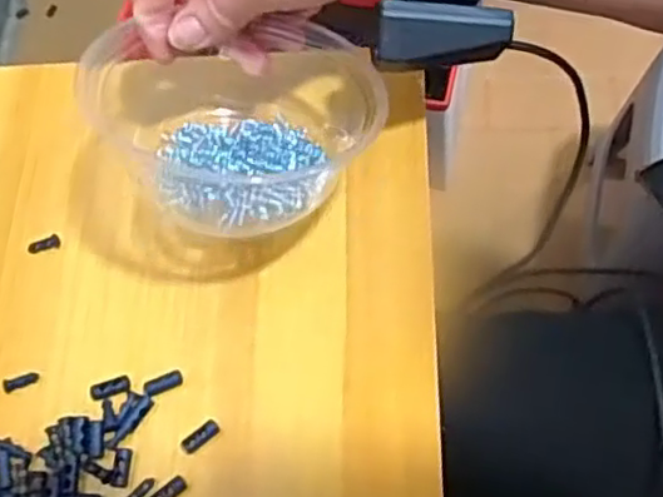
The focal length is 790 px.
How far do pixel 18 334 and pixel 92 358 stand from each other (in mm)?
43

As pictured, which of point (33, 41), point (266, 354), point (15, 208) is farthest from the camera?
point (33, 41)

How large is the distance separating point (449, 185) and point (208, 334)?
0.588 metres

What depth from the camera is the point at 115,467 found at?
40.7cm

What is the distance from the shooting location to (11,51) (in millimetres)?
1163

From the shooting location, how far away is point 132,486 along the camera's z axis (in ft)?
1.318

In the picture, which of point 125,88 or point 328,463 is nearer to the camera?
point 328,463

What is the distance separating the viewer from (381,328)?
16.62 inches

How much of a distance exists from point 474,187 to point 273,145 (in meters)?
0.596

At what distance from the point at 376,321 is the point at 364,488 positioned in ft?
0.284

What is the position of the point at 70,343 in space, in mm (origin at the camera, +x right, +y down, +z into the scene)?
(-135, 50, 435)

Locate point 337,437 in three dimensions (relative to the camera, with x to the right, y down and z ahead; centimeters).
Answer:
(0.4, 9.5, 40.2)

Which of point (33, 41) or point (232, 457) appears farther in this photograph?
point (33, 41)

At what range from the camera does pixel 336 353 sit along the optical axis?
41.9cm

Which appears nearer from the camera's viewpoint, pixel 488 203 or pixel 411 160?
pixel 411 160

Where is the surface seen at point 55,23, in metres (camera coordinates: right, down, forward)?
(-0.383, -0.318, 1.156)

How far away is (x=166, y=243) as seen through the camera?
1.475 feet

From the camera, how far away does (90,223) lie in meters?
0.461

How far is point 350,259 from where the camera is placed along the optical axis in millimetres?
434

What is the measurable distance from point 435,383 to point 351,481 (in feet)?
0.213

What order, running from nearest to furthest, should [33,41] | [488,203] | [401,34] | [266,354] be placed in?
[401,34] → [266,354] → [488,203] → [33,41]

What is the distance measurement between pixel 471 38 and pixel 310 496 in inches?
9.42

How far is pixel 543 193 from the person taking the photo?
98.4cm
